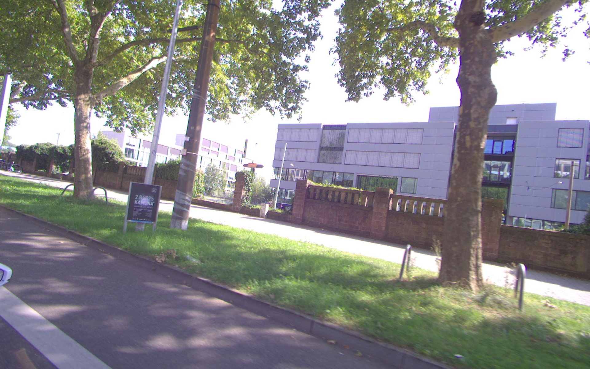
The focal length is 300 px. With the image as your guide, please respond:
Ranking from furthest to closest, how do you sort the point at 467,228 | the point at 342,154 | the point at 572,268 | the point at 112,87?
the point at 342,154 → the point at 112,87 → the point at 572,268 → the point at 467,228

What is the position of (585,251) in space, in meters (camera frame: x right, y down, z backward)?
(10.72, 2.11, -11.24)

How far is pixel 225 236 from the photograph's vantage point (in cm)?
865

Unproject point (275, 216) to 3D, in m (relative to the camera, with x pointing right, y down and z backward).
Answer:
(-1.25, 1.33, -18.21)

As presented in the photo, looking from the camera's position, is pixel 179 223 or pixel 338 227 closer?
pixel 179 223

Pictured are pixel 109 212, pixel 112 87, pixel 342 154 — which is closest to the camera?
pixel 109 212

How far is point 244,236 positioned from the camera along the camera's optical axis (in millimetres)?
9493

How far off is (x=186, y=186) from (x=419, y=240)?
34.6 feet

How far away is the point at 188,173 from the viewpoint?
9.45 metres

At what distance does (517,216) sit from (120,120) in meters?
48.2

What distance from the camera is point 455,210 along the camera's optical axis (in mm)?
5653

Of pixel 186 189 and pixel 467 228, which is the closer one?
pixel 467 228

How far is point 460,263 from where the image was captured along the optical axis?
18.0 feet

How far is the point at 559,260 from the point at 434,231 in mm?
4446

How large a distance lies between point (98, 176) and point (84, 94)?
760 inches

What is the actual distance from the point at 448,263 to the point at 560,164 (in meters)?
46.4

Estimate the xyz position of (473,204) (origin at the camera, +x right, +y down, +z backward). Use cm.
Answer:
(325, 21, -557)

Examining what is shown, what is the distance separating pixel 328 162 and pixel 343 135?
212 inches

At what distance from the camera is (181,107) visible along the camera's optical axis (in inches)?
773

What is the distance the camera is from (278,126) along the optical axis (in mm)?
61254

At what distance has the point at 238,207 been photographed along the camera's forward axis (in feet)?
65.0

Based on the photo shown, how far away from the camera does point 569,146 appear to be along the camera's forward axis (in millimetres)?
38074

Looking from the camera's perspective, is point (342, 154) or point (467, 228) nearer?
point (467, 228)
